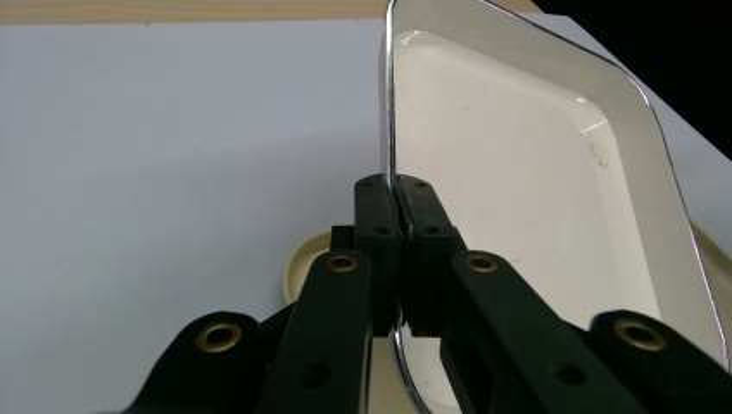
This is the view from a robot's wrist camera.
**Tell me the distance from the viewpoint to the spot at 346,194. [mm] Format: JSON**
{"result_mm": 260}

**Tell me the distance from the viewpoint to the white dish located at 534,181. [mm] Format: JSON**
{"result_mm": 178}

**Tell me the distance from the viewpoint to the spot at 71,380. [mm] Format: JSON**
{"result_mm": 161}

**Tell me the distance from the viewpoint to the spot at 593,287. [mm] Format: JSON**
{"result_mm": 169}

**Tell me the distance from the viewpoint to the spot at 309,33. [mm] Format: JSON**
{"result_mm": 346}

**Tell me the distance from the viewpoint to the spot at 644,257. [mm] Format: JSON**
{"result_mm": 181}

